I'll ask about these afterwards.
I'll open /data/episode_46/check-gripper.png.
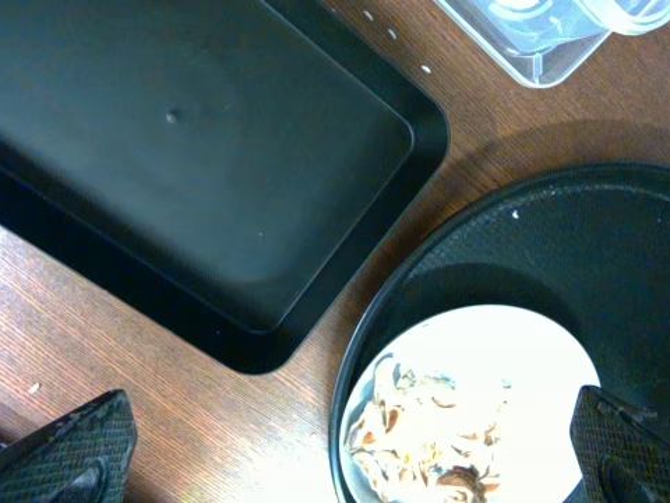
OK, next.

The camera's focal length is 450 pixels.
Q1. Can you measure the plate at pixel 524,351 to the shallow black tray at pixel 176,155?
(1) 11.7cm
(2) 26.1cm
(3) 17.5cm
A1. 2

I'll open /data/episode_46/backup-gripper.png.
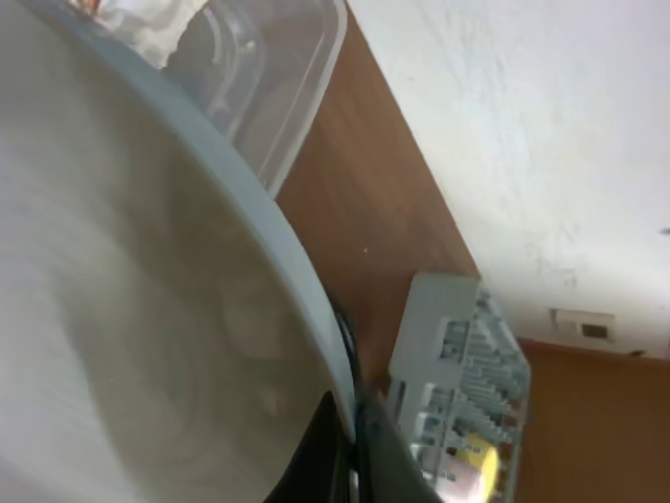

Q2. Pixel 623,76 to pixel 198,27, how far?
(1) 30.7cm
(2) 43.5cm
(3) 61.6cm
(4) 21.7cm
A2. 2

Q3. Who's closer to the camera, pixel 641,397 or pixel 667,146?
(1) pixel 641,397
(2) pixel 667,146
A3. 2

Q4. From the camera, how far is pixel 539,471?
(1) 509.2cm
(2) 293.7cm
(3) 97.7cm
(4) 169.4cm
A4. 3

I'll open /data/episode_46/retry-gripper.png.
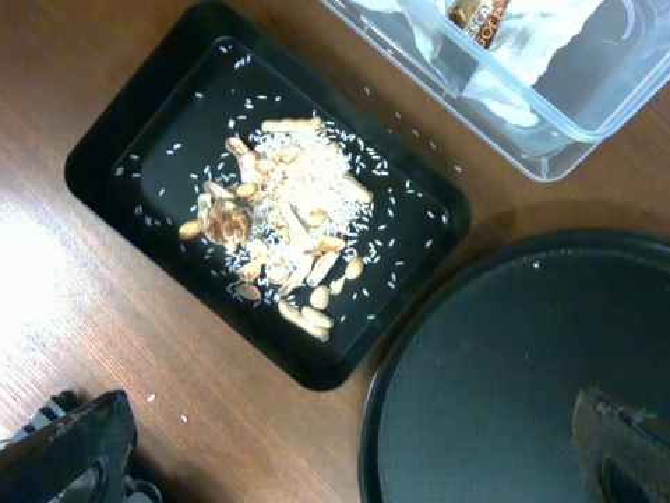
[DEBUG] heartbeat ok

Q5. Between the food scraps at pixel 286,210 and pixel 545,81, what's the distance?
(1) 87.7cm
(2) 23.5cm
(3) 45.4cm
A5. 2

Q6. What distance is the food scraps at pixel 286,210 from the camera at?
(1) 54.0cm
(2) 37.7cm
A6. 2

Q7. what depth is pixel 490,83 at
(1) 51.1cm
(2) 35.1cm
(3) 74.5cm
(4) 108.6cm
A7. 2

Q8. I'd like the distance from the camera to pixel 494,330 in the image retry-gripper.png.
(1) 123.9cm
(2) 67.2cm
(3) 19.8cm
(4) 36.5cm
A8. 4

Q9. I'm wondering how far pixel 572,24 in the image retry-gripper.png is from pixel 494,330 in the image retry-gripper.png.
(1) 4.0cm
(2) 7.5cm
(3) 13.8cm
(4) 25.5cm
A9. 4

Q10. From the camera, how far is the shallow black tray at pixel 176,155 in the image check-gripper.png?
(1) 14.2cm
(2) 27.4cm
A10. 2

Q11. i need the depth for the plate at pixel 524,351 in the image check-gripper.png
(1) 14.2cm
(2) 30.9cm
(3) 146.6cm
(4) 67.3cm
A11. 2

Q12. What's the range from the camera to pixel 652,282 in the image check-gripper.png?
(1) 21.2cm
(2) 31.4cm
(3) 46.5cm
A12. 2

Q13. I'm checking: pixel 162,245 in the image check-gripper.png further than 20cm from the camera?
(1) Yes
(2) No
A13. 1

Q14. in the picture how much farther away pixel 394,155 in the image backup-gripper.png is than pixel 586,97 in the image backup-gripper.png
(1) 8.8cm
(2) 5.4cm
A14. 1

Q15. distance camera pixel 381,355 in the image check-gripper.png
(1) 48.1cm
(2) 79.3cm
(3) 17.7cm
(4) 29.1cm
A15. 4

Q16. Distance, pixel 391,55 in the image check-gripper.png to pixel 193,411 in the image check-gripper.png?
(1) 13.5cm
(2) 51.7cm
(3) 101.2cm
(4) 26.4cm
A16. 4

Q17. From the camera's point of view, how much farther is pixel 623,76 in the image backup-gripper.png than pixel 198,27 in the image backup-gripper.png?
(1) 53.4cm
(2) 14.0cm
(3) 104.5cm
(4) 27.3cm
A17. 2

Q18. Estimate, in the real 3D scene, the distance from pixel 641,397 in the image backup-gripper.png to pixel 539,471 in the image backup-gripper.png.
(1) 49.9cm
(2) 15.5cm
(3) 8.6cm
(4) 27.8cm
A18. 4

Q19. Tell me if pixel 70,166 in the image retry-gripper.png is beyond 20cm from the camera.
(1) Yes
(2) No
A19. 1

